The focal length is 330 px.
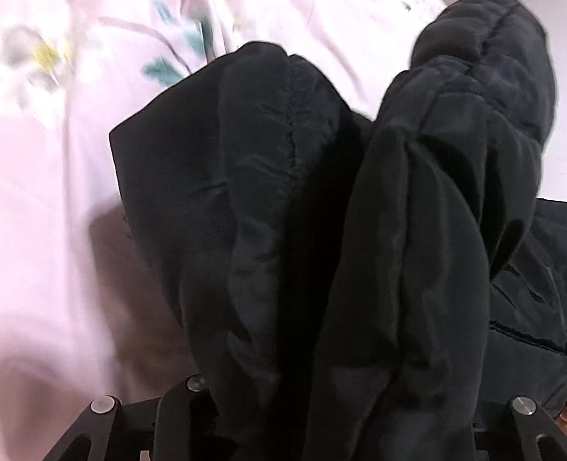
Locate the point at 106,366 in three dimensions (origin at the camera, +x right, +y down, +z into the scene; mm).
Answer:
(-128, 95, 194)

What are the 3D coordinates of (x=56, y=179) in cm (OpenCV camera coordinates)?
(-16.7, -3.6, 19.6)

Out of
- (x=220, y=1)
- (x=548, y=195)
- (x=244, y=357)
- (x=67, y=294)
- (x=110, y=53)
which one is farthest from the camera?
(x=548, y=195)

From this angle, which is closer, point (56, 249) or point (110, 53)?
point (56, 249)

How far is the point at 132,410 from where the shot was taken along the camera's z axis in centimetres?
7.4

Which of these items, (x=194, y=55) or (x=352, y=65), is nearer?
(x=194, y=55)

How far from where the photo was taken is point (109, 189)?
22.0 centimetres

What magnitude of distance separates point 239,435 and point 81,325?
0.595ft

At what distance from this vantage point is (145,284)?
0.730 feet

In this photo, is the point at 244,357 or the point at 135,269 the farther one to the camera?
the point at 135,269

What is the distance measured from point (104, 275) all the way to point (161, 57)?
7.47 inches

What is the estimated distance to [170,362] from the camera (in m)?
0.219

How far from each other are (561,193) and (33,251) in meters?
1.724

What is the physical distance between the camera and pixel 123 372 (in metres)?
0.200

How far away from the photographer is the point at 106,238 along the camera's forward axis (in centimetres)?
21.4

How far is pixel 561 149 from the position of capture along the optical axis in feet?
3.686

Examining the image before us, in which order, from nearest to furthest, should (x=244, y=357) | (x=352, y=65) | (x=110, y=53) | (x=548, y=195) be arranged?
(x=244, y=357), (x=110, y=53), (x=352, y=65), (x=548, y=195)

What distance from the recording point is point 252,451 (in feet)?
0.214

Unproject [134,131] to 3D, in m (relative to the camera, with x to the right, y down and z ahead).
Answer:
(-0.054, -0.035, 0.105)

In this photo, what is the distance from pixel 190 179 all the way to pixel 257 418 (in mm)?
67

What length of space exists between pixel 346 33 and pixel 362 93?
0.123m

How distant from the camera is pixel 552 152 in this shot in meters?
1.164

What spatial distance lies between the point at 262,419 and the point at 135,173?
84mm
